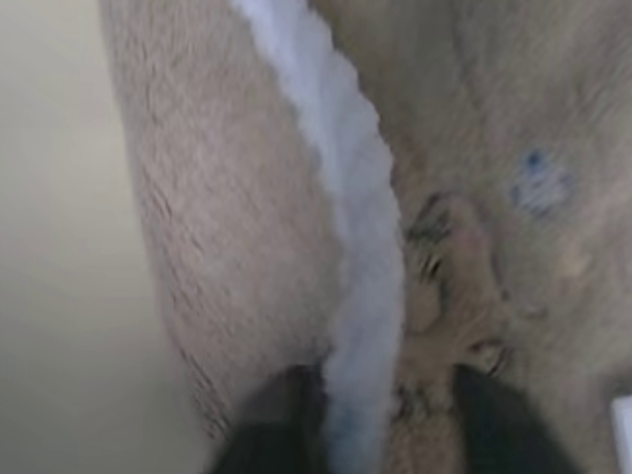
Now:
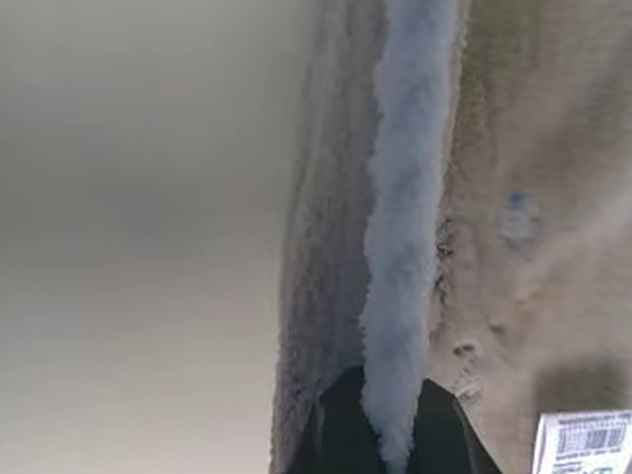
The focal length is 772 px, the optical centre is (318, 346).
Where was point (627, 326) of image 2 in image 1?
out of view
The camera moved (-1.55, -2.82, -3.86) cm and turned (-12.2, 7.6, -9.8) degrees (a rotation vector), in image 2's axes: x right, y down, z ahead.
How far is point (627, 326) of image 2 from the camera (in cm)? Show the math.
In image 1: out of view, so can't triangulate
Depth ≈ 19.8 cm
